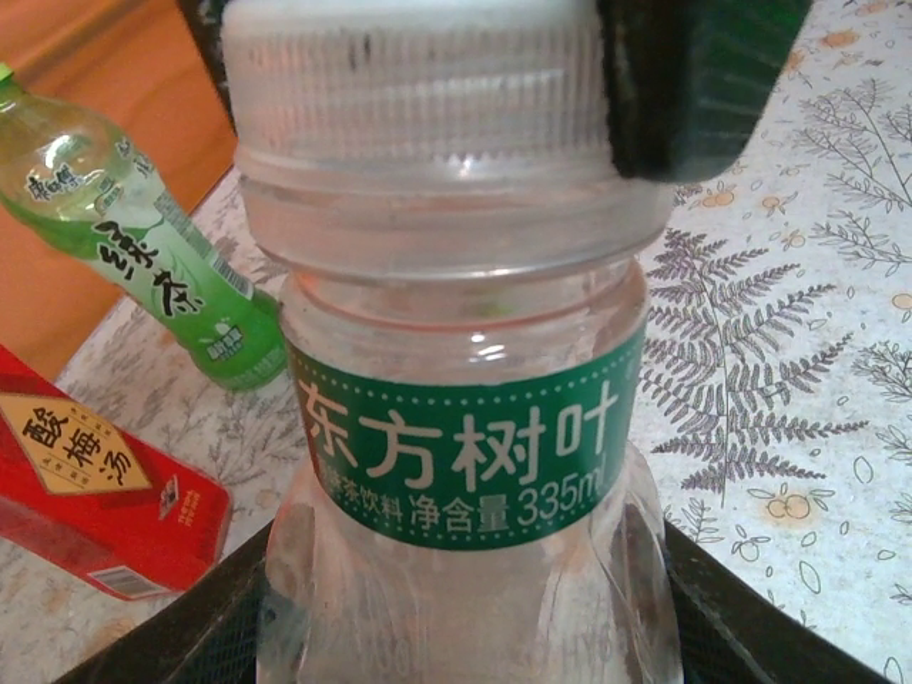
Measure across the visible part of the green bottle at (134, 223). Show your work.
True size ~ 5.6 cm
Edges: (97, 270), (165, 187)
Size in pixels = sqrt((165 - 97)**2 + (270 - 187)**2) = 107 px
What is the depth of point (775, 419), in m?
0.221
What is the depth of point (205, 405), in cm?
37.9
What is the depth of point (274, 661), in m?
0.078
